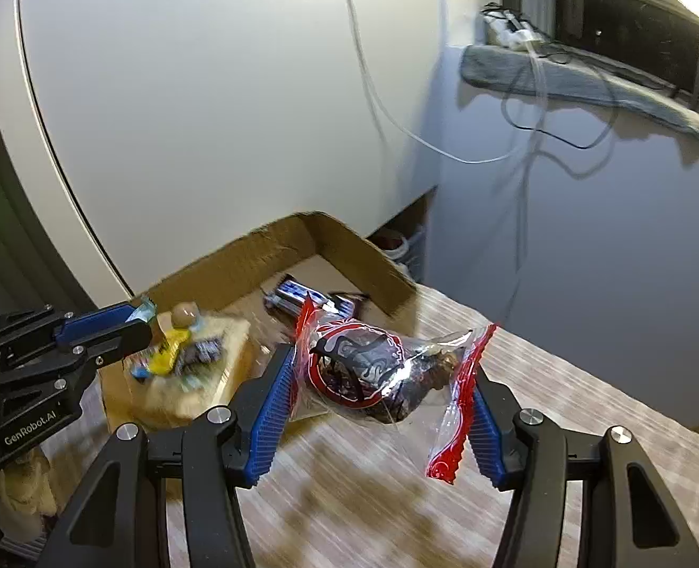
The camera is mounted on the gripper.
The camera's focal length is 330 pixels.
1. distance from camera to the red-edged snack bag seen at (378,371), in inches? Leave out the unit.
3.9
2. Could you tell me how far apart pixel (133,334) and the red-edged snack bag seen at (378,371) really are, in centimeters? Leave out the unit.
14.0
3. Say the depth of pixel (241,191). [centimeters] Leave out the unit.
35.9
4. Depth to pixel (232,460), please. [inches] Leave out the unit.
2.6
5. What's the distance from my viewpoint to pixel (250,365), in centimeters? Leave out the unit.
25.9
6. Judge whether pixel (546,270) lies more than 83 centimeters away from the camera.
no
